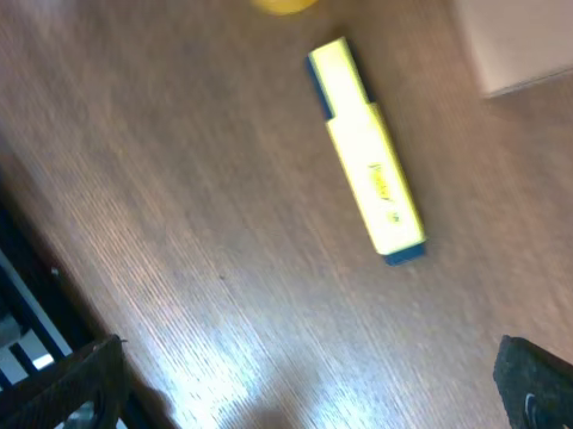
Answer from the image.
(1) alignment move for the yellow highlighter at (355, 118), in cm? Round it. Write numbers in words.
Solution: right: two centimetres, up: three centimetres
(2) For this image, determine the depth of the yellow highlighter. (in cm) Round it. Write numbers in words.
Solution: twenty centimetres
